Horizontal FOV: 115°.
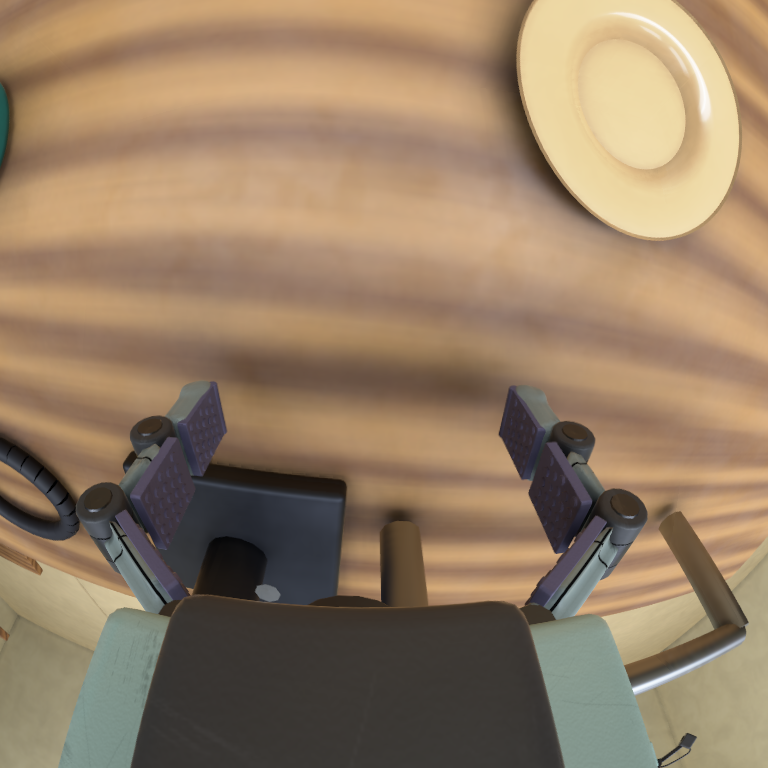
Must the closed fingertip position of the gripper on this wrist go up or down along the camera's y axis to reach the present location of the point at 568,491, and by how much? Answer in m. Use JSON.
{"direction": "down", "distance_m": 0.020}

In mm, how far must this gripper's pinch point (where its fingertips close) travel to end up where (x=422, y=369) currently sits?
33

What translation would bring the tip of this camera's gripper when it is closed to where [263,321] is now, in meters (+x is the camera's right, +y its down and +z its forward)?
(-0.039, -0.033, 0.005)

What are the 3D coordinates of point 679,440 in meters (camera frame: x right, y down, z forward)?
(0.181, 0.035, 0.185)

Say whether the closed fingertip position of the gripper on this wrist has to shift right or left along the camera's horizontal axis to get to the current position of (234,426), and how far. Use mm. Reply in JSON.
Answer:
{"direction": "left", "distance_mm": 62}

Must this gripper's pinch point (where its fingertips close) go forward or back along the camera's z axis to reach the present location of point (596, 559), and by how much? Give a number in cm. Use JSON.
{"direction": "back", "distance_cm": 6.6}

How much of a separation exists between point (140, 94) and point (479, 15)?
127 millimetres

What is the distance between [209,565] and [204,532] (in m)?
0.021

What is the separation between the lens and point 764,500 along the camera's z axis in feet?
0.782

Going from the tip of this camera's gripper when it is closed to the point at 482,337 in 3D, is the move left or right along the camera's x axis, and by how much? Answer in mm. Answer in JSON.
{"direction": "right", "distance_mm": 47}

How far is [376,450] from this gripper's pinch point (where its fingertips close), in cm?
4.4

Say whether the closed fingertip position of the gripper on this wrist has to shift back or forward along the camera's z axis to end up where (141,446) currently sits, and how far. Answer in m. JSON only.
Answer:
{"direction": "back", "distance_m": 0.042}

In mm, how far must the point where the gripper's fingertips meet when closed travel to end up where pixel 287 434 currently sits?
50

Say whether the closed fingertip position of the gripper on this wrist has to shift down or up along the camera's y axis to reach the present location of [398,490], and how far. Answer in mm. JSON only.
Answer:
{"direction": "down", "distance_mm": 45}

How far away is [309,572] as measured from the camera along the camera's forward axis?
0.668 feet

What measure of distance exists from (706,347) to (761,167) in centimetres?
10.5

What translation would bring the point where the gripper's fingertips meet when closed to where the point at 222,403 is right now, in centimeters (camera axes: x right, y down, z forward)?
(-6.5, 0.0, 2.3)

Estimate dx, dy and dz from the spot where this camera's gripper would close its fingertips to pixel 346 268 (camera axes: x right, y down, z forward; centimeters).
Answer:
(-0.6, -5.1, -0.4)

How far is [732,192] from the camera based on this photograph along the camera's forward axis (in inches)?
4.44

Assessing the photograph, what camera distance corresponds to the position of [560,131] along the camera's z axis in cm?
9.8
